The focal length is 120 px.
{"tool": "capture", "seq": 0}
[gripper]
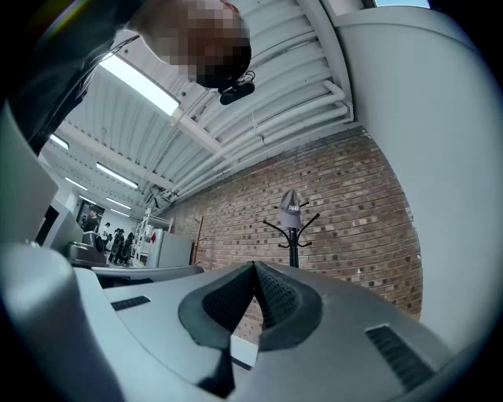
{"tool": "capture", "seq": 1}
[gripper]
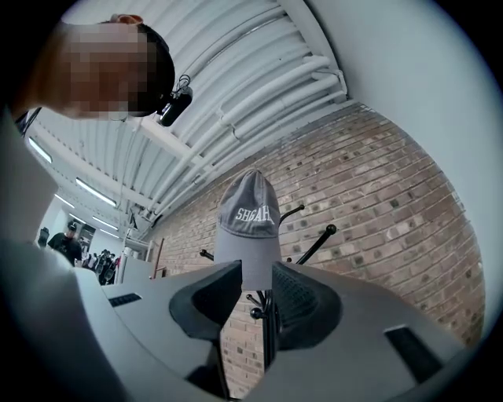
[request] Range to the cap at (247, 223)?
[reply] about 19.4 cm
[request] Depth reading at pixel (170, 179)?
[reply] about 139.3 cm
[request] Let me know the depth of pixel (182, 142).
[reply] about 135.7 cm
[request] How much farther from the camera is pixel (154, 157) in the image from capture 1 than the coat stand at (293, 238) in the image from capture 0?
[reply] 76.0 cm
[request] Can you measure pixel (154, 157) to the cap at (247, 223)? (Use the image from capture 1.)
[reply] about 215.0 cm
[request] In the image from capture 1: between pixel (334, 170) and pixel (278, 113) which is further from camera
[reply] pixel (278, 113)
